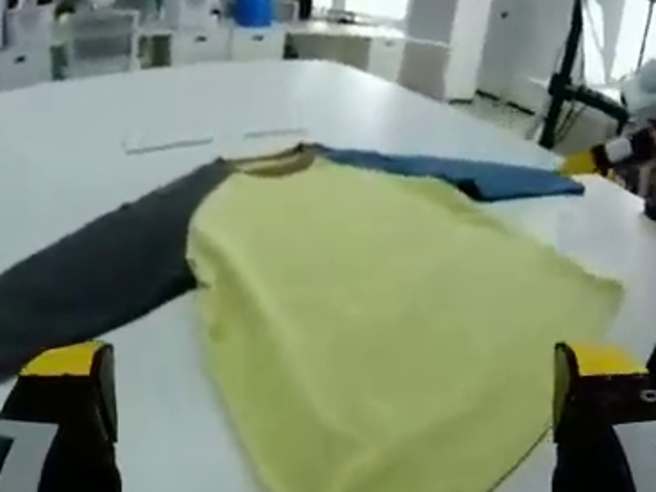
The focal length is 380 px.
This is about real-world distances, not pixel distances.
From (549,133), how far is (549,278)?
0.71 m

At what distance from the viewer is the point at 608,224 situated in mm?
428

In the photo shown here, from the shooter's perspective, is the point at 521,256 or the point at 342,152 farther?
the point at 342,152

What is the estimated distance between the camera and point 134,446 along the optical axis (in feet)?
0.55

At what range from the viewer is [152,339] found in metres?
0.23

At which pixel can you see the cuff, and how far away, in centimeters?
(565, 185), 50.4 centimeters

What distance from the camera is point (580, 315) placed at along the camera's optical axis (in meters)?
0.28

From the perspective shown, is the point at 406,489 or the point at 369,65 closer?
the point at 406,489

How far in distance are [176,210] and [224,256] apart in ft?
0.31

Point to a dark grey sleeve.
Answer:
[50,296]

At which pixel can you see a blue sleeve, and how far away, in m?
[479, 178], 0.483 m

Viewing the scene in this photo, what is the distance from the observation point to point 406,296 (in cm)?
29.0

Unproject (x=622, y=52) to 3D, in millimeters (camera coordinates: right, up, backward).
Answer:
(3325, 2001, -2868)

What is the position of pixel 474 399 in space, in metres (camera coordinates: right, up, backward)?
(0.091, -0.100, -0.215)

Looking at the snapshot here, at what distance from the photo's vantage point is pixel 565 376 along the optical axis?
0.09m

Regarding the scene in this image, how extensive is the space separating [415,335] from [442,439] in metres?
0.08

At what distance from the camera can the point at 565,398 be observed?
0.266 feet

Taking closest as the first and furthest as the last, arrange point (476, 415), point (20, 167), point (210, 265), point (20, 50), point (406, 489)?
1. point (406, 489)
2. point (476, 415)
3. point (210, 265)
4. point (20, 167)
5. point (20, 50)

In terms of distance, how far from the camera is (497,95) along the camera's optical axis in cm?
429.6

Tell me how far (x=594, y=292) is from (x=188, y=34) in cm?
238.5
